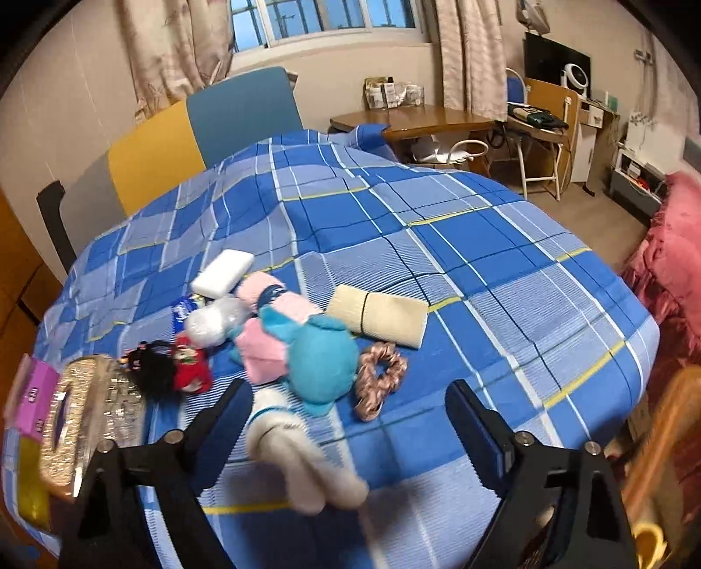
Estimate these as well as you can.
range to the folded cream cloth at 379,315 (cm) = 26
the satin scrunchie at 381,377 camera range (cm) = 22
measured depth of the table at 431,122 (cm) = 74
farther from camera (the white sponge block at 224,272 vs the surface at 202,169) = surface at 202,169
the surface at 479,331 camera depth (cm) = 25
